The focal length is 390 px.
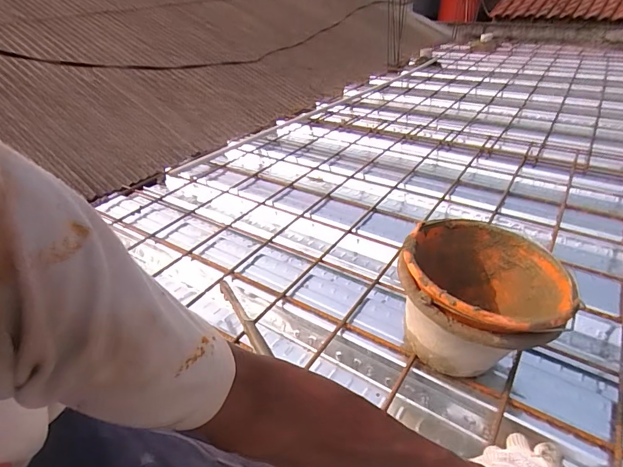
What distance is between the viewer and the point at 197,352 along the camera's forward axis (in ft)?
0.78

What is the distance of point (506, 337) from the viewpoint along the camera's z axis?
0.54 metres

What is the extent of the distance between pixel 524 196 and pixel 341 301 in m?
0.72

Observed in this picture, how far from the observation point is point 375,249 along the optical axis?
3.383ft

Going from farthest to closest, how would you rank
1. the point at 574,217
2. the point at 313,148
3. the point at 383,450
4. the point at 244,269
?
the point at 313,148 → the point at 574,217 → the point at 244,269 → the point at 383,450

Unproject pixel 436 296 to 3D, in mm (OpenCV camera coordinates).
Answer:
(173, 88, 553)

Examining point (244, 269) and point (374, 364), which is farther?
point (244, 269)

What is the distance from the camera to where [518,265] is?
693mm

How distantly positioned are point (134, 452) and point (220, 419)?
0.19m

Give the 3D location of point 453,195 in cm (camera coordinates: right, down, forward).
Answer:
(42.8, -11.6, 120.0)

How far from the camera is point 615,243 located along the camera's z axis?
1004mm

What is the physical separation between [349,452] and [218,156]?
1319mm

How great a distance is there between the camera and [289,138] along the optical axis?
1616 mm

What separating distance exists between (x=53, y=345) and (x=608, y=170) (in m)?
1.58

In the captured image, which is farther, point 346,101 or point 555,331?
point 346,101

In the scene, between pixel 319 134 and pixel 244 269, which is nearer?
pixel 244 269

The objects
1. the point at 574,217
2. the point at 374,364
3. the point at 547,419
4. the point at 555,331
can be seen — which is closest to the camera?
the point at 555,331

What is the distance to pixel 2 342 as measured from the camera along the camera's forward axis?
15.4 cm

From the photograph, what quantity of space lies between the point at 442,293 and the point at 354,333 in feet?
0.85

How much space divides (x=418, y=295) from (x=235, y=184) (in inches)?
33.21

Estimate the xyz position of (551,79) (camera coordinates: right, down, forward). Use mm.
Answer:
(1273, -820, 2126)

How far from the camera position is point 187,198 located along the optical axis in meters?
1.34

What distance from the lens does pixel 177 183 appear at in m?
1.37
